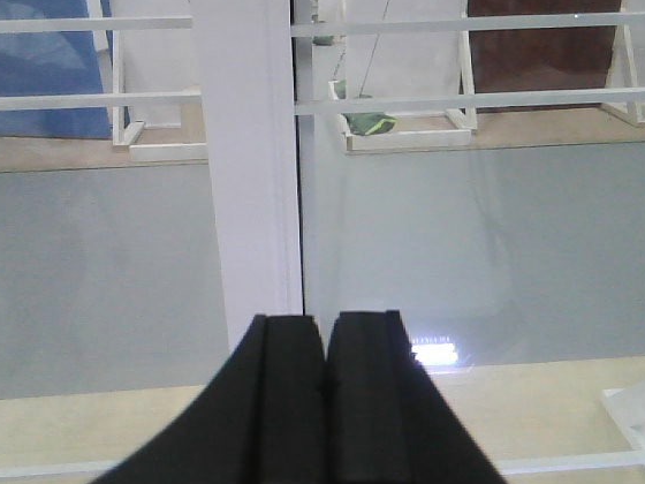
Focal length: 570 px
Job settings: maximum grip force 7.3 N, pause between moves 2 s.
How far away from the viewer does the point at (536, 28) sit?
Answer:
46.7 centimetres
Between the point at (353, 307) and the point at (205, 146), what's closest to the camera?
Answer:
the point at (205, 146)
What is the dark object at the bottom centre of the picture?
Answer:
It is the pair of black fingers of the gripper.
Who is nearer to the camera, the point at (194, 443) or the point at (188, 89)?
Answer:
the point at (194, 443)
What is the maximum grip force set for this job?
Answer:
The maximum grip force is 7.3 N.
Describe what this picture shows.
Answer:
A black gripper points toward a white frame with rails and grey panels, with blue, brown and white surfaces and a bit of green behind the rails.
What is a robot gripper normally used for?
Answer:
Grasping and holding objects.
